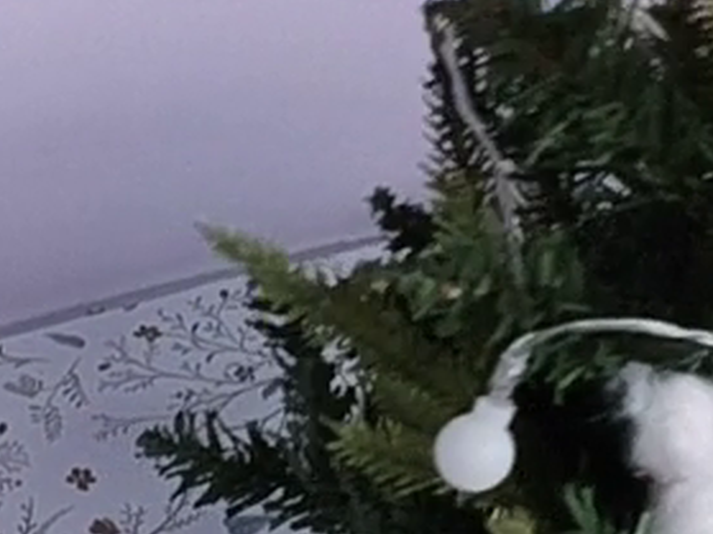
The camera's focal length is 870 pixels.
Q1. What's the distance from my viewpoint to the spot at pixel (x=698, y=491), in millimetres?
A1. about 166mm

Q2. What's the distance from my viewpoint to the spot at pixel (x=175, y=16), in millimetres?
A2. about 554mm

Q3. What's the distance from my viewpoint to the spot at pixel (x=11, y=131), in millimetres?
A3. about 517mm

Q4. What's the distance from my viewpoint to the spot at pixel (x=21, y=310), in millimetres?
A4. about 591mm

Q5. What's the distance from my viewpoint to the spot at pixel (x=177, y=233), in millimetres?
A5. about 657mm

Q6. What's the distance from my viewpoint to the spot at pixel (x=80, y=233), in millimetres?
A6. about 596mm

